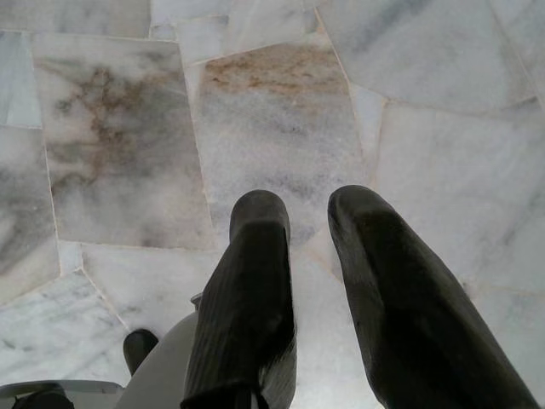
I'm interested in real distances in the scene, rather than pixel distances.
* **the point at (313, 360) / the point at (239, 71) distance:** 0.582 m
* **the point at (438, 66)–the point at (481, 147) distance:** 0.179 m
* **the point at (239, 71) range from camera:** 0.693 m
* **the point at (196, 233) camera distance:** 0.671 m
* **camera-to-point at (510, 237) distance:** 0.642 m
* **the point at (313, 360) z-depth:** 0.641 m
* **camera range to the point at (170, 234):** 0.673 m
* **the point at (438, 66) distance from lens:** 0.672 m
